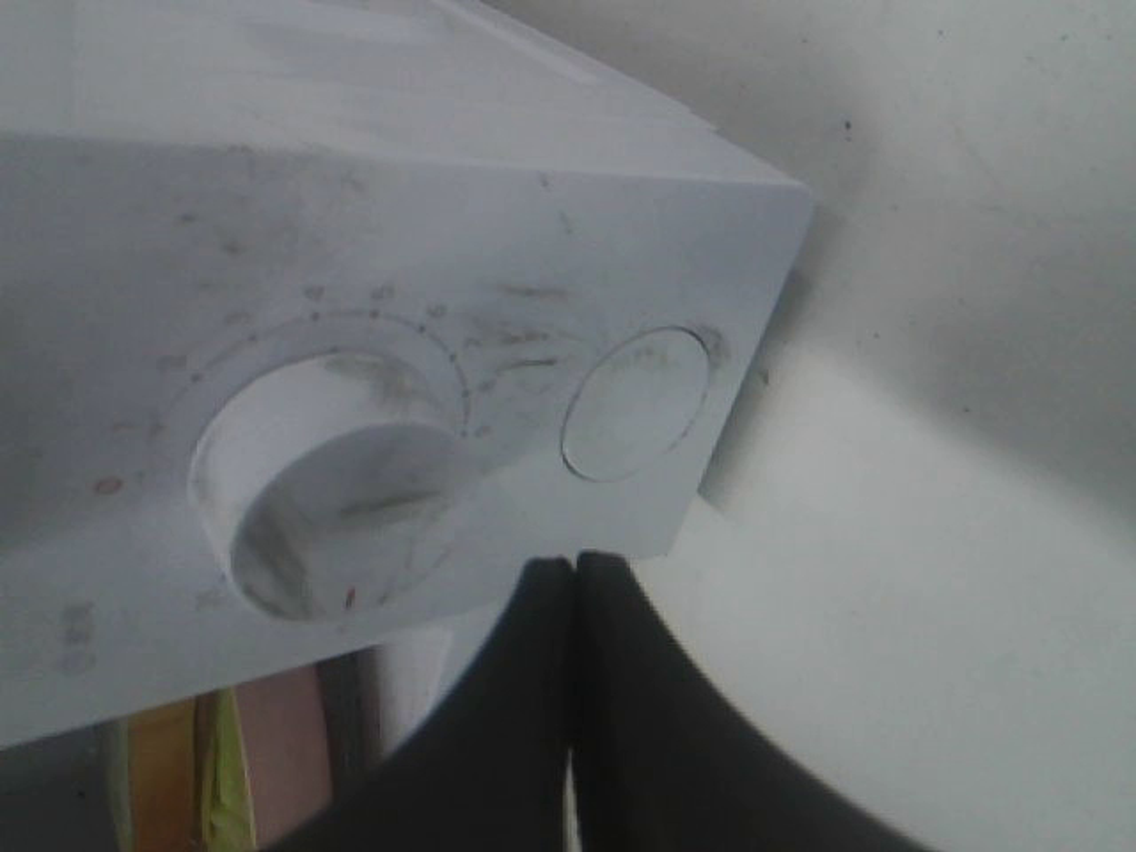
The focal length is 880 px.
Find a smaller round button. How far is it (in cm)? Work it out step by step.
Pixel: (639, 400)
Edges: (567, 462), (703, 349)
Span in pixels = sqrt((703 - 567)^2 + (462 - 349)^2) = 177 px
Actual span: about 3.4 cm
Depth = focal length * actual span / span in pixels = 880 * 3.4 / 177 = 16.9 cm
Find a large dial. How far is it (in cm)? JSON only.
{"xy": [329, 481], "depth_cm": 11.4}
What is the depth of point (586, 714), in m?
0.097
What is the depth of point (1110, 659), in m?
0.151
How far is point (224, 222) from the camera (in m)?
0.105
